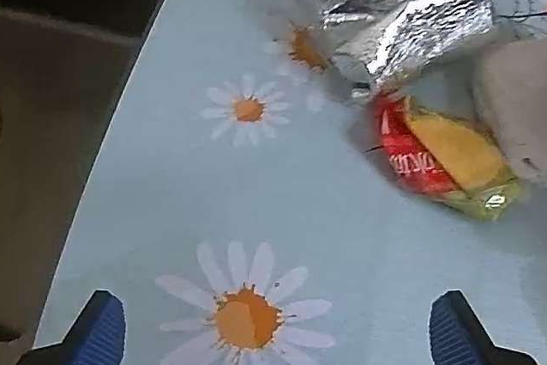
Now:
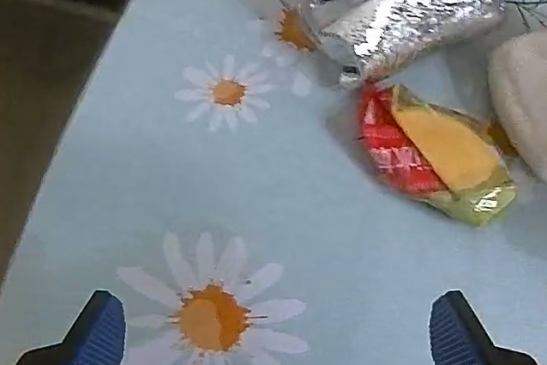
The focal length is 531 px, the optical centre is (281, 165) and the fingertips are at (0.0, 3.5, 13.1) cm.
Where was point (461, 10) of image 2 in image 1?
[461, 27]
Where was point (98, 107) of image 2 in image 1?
[126, 127]
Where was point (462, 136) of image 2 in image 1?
[470, 139]
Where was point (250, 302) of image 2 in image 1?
[281, 303]
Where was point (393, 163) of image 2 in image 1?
[410, 168]
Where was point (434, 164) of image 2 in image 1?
[447, 166]
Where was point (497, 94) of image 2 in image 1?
[498, 101]
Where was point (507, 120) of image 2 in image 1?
[508, 125]
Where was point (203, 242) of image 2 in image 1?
[234, 249]
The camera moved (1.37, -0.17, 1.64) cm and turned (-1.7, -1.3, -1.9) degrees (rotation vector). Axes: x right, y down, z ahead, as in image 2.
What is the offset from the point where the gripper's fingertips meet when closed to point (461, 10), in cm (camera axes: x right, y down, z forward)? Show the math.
Same point in image 1: (461, 27)
Lens distortion: large, but it mostly cancels out here
Without the rotation = (461, 27) rotated by (1.7, 1.3, 1.9) degrees = (481, 15)
Disparity in x = 481 - 461 = 20 px
Pixels from centre = 481 - 281 = 200 px
Depth = (focal length × move right - pixels from centre × move ahead) / disparity = (531 × 1.37 - 200 × 1.64) / 20 = (727.47 - 328) / 20 = 399.47 / 20 = 20.0 cm
Right of the camera ≈ 7.3 cm
Down from the camera ≈ -6.2 cm
Offset = (right, down, depth) - fingertips = (7.3, -6.2, 20.0) - (0.0, 3.5, 13.1) = (7.3, -9.7, 6.9) cm
Between the fingers? no
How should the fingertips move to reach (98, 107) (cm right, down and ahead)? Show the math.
Same point in image 1: (126, 127)
Lens distortion: too large to triangulate
Depth by eye ≈ 20.1 cm
Right of the camera ≈ -7.3 cm
Down from the camera ≈ -2.3 cm
Offset = (right, down, depth) - fingertips = (-7.3, -2.3, 20.1) - (0.0, 3.5, 13.1) = (-7.3, -5.8, 7.0) cm
Between the fingers? no
